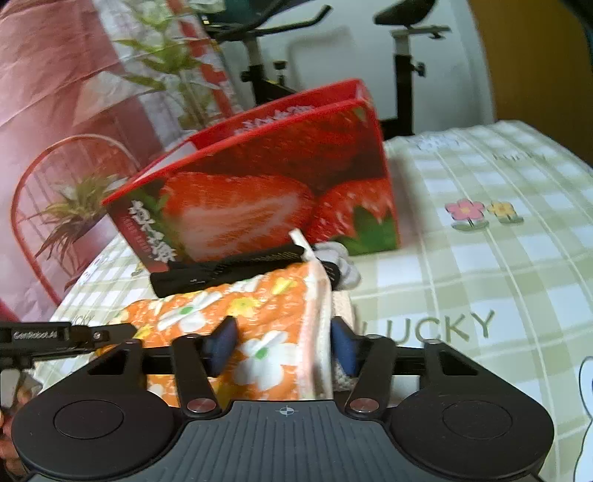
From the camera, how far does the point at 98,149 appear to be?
589 millimetres

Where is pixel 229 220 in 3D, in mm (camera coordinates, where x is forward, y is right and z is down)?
(246, -49, -35)

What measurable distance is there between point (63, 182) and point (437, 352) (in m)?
0.787

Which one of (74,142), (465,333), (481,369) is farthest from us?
(74,142)

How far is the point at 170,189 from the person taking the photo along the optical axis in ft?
0.778

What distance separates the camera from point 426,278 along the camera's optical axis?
0.189 meters

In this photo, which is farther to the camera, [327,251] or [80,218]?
[80,218]

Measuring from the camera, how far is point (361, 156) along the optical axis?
0.179 metres

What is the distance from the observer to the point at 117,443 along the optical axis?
0.126ft

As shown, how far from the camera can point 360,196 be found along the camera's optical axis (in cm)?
20.0

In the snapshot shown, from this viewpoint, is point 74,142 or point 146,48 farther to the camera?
point 146,48

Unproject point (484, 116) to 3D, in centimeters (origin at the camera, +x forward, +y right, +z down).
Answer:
(73.2, 76.1, -53.7)

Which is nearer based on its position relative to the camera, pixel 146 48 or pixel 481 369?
pixel 481 369

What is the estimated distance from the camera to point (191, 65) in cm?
76.9

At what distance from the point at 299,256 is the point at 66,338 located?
185mm

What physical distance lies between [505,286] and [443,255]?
0.199ft

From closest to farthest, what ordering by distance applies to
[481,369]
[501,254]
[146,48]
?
[481,369] < [501,254] < [146,48]

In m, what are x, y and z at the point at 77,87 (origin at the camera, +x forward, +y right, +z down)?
(0.484, -0.563, -0.471)

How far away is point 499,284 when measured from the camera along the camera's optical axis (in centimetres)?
15.2

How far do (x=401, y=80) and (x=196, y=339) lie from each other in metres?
0.982

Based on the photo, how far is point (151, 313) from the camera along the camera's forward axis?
217mm

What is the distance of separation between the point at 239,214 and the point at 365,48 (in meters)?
1.166

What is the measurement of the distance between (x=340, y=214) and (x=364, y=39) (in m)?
1.166
